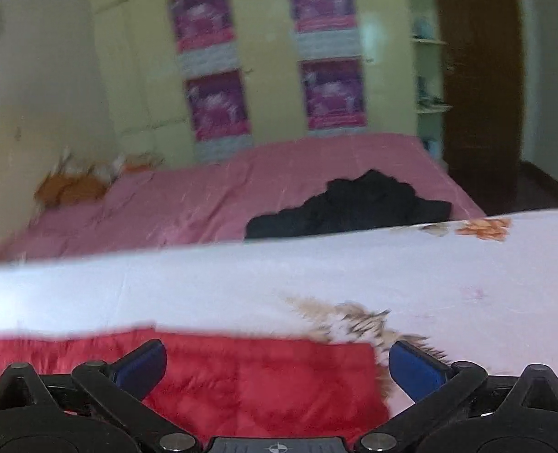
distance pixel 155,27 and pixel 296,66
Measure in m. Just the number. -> 0.95
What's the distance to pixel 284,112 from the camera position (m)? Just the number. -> 2.10
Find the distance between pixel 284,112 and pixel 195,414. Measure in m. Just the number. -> 2.09
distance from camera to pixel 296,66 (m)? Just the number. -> 1.97
